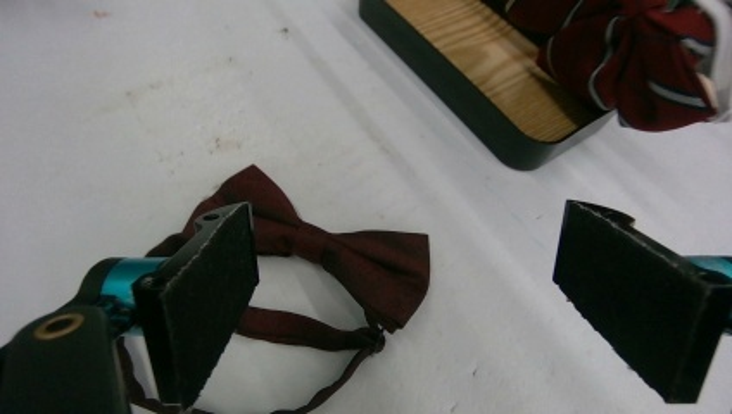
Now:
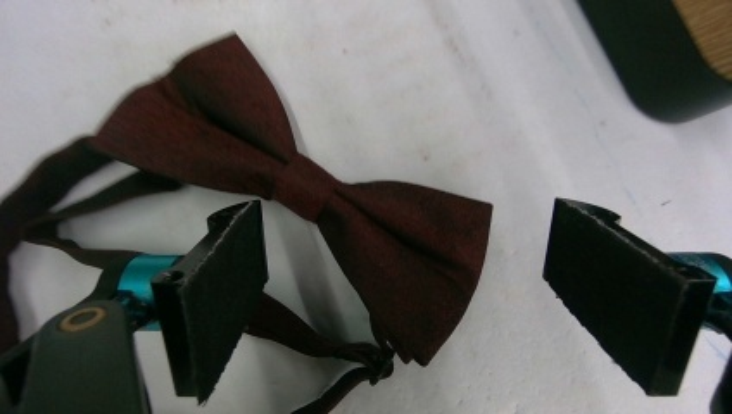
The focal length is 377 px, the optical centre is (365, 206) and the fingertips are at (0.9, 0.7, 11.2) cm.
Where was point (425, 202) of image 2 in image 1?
[385, 238]
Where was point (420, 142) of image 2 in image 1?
[376, 208]
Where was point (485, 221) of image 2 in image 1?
[425, 245]
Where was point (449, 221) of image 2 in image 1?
[402, 247]
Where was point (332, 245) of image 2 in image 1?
[332, 270]
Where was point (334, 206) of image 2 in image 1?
[329, 246]
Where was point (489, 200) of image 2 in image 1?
[425, 232]
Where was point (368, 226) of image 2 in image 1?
[352, 254]
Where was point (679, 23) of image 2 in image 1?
[501, 114]
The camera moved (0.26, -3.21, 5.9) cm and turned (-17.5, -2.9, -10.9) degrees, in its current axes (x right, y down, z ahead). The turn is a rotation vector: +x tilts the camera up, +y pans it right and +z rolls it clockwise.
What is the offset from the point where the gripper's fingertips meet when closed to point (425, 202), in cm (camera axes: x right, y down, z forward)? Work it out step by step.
In image 1: (385, 238)
Lens distortion: small
With the camera's turn undone = (385, 238) rotated by (17.5, 2.9, 10.9) degrees = (409, 127)
Shift in y = 127 - 202 = -75 px
Pixels from centre = 127 - 206 = -79 px
Depth = (focal length * move down - pixels from centre * move ahead) / shift = (377 * (-3.21) - (-79) * 5.9) / (-75) = (-1210.17 - (-466.1)) / (-75) = -744.07 / (-75) = 9.9 cm
Right of the camera = (x - centre x) * depth / focal length = (425 - 365) * 9.9 / 377 = 1.6 cm
Down from the camera = (y - centre y) * depth / focal length = (202 - 206) * 9.9 / 377 = -0.1 cm
Offset = (right, down, depth) - fingertips = (1.6, -0.1, 9.9) - (0.9, 0.7, 11.2) = (0.7, -0.8, -1.3) cm
Is that point where the fingertips would close? maybe
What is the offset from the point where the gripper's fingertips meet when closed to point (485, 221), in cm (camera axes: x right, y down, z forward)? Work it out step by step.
In image 1: (425, 245)
Lens distortion: small
With the camera's turn undone = (425, 245) rotated by (17.5, 2.9, 10.9) degrees = (448, 142)
Shift in y = 142 - 221 = -79 px
Pixels from centre = 142 - 206 = -64 px
Depth = (focal length * move down - pixels from centre * move ahead) / shift = (377 * (-3.21) - (-64) * 5.9) / (-79) = (-1210.17 - (-377.6)) / (-79) = -832.57 / (-79) = 10.5 cm
Right of the camera = (x - centre x) * depth / focal length = (485 - 365) * 10.5 / 377 = 3.3 cm
Down from the camera = (y - centre y) * depth / focal length = (221 - 206) * 10.5 / 377 = 0.4 cm
Offset = (right, down, depth) - fingertips = (3.3, 0.4, 10.5) - (0.9, 0.7, 11.2) = (2.4, -0.3, -0.7) cm
Is that point where the fingertips would close? maybe
